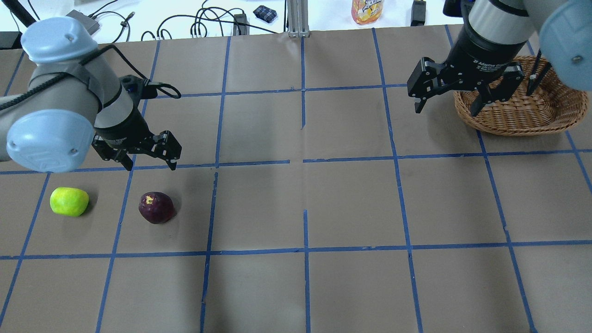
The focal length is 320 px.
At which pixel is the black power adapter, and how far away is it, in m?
(418, 8), 1.161 m
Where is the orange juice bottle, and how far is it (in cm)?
(363, 12), 114.0 cm
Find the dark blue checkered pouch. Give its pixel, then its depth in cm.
(266, 14), 120.7 cm
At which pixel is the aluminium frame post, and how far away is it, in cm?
(298, 26), 102.8 cm
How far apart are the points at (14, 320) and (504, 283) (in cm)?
113.6
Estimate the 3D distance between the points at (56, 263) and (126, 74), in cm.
59.4
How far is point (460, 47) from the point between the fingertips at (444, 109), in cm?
14.8
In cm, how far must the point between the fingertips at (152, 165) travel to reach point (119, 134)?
15.6
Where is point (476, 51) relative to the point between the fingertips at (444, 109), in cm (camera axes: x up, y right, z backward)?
4.4, -3.0, 15.1
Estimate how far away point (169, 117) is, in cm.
97.0
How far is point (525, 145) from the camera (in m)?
0.867
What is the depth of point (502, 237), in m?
0.774
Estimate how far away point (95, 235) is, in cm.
83.1
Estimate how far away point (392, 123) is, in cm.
91.6
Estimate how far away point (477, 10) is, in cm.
37.3
